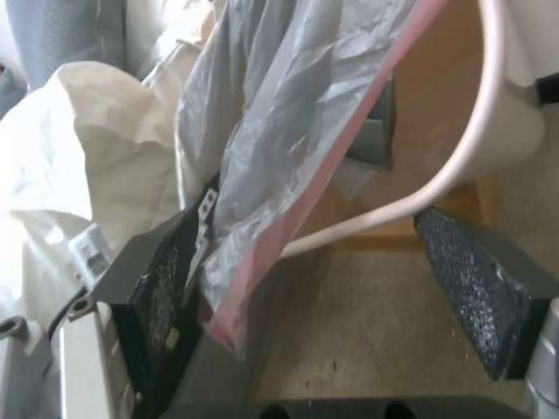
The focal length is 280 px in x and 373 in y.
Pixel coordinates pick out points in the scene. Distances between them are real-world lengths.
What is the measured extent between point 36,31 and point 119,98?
0.20 m

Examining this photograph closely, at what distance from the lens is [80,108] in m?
0.26

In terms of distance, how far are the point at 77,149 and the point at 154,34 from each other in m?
0.24

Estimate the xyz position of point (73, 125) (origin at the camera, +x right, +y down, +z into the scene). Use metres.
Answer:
(-0.184, -0.055, 0.250)

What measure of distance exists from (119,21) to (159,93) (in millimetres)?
123

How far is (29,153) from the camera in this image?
10.81 inches

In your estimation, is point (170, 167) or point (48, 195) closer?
point (48, 195)

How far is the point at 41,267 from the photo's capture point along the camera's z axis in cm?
28.1

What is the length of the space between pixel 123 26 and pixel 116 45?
0.093 feet

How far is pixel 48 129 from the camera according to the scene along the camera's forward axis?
0.851 feet

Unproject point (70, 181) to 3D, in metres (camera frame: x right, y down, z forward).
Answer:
(-0.198, -0.019, 0.265)

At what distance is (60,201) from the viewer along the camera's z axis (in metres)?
0.28

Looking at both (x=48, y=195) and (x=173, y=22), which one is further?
(x=173, y=22)

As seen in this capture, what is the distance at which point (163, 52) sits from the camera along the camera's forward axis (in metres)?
0.42

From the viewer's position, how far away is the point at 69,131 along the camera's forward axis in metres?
0.25

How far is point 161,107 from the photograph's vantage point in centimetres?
37.1

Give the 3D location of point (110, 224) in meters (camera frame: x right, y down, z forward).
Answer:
(-0.194, 0.015, 0.321)

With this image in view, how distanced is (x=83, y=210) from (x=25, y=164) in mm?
74

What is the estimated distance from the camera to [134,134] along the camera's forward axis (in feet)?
1.07

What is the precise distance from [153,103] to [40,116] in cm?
12.5
